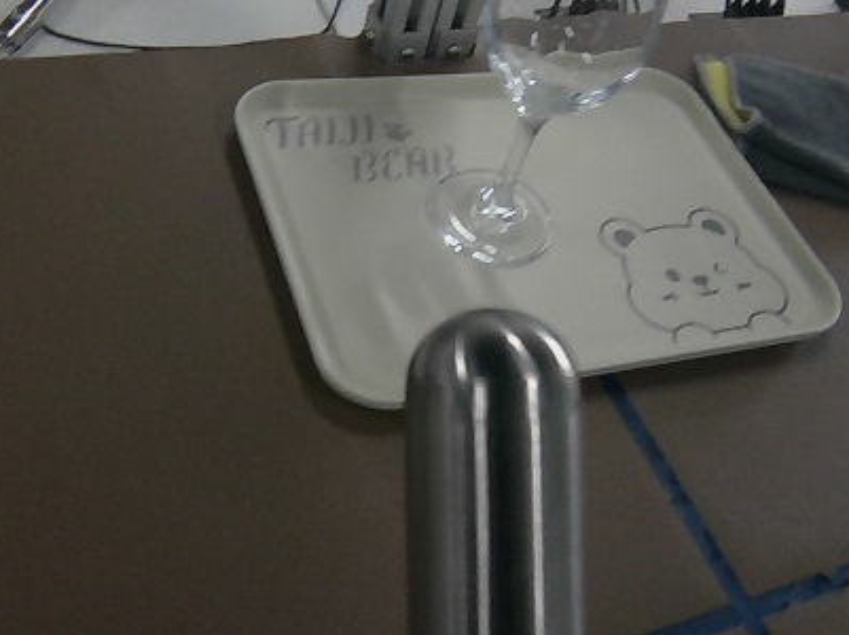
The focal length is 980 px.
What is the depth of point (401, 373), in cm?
48.0
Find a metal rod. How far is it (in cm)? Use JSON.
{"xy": [494, 445], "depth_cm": 10.6}
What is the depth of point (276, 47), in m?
0.625
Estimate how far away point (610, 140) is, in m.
0.640
